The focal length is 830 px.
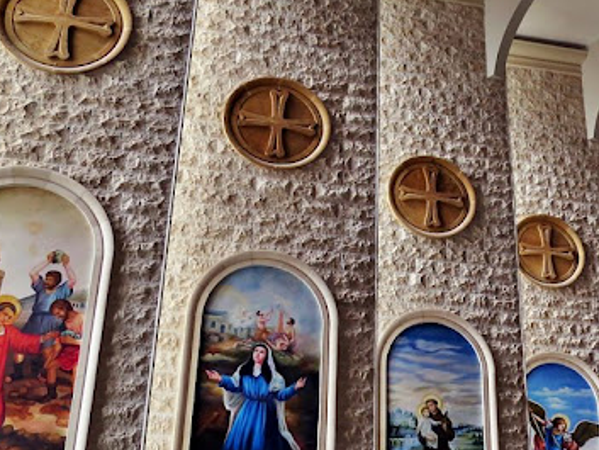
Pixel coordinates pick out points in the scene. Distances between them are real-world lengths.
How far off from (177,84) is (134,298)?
140 centimetres

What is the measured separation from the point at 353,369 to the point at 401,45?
10.8ft

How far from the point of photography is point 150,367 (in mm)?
4689

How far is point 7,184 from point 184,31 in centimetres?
149

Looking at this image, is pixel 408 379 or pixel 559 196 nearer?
pixel 408 379

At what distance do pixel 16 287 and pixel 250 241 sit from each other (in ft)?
4.91

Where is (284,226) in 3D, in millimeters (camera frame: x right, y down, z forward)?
(-97, 13, 5618)

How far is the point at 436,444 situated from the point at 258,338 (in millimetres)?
1626

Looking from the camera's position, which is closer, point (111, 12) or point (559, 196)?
point (111, 12)

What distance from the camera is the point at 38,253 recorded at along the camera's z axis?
476 centimetres

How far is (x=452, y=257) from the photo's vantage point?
6.52 m

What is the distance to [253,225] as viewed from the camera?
5.58 meters

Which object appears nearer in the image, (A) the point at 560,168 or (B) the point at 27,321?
(B) the point at 27,321

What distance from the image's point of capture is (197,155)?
5740 millimetres

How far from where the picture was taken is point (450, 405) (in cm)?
605

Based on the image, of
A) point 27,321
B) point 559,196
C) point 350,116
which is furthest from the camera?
point 559,196

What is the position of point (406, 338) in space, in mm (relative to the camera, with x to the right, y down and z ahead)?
(812, 864, 6224)

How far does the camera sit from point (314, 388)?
17.3 ft

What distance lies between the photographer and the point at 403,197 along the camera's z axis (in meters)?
6.68

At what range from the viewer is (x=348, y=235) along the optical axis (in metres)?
5.69

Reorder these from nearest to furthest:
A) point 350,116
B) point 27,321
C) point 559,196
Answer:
1. point 27,321
2. point 350,116
3. point 559,196

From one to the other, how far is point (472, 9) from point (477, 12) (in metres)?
0.06

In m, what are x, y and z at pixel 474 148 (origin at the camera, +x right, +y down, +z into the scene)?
(1.49, -0.65, 6.99)
